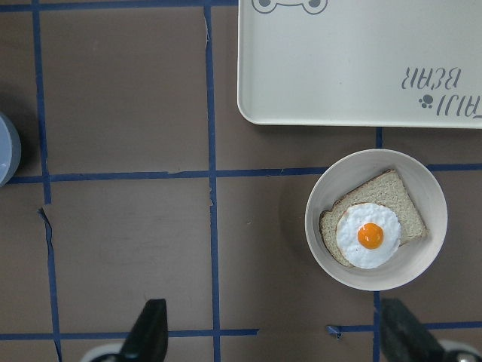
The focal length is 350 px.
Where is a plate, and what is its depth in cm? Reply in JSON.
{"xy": [354, 170], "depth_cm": 48.8}
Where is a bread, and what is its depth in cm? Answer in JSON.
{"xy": [385, 190], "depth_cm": 48.6}
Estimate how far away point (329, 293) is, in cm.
51.6
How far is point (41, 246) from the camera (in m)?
0.51
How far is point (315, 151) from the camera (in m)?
0.50
